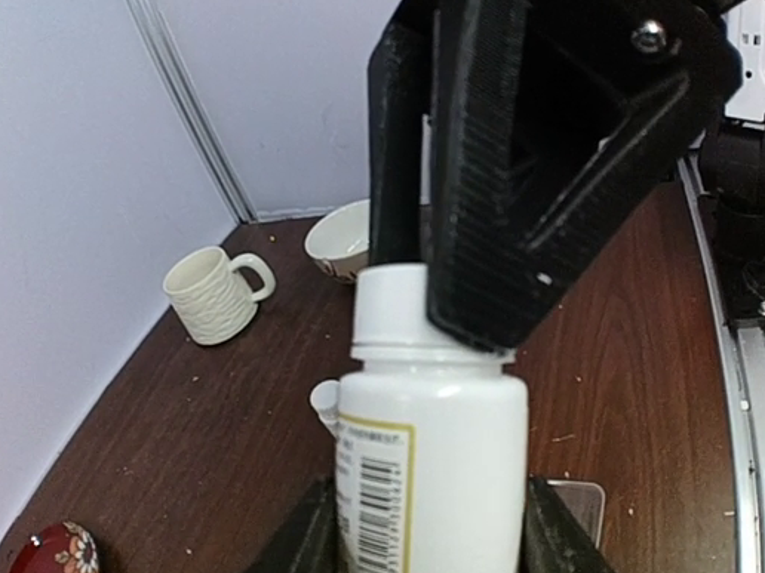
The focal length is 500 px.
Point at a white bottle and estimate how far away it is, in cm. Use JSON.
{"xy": [432, 416], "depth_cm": 6.9}
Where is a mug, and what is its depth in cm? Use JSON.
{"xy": [214, 302], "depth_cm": 54.4}
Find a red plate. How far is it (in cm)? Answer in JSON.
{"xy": [60, 554], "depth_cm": 34.1}
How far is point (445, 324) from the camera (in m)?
0.071
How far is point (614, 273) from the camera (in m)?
0.474
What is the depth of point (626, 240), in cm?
50.7
